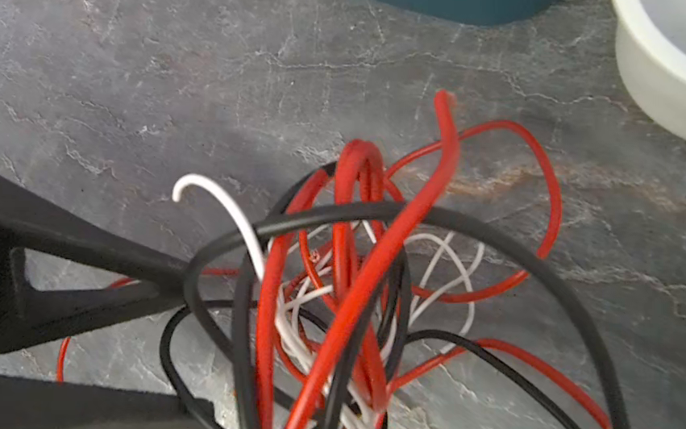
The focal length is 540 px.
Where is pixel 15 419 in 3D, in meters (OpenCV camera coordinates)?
(-0.075, 0.044, 0.115)

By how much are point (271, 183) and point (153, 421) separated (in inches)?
5.84

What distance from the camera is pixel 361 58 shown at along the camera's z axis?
0.891 ft

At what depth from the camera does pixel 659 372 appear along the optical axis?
214 mm

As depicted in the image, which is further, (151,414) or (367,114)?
(367,114)

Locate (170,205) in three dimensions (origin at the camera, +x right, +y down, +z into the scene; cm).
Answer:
(-9.5, -0.5, 28.4)

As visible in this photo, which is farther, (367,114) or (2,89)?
(2,89)

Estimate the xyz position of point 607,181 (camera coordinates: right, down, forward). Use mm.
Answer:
(100, -13, 231)

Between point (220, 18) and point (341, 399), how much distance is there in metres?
0.257

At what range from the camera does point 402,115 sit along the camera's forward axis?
0.851 feet

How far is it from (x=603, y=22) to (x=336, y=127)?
11.8cm

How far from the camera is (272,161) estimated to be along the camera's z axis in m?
0.272

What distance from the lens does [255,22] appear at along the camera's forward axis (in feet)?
0.964

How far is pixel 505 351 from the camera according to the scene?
0.736 feet

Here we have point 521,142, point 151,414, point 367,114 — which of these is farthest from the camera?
point 367,114

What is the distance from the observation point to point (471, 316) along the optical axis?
232mm

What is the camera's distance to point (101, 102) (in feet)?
1.027

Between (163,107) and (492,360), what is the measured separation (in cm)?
20.9

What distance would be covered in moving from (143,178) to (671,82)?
239 mm

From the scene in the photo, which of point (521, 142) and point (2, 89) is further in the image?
point (2, 89)

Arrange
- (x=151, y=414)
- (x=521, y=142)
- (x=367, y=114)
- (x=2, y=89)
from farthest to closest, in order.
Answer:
(x=2, y=89) → (x=367, y=114) → (x=521, y=142) → (x=151, y=414)

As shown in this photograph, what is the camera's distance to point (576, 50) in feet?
0.804

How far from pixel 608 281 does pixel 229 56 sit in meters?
0.205
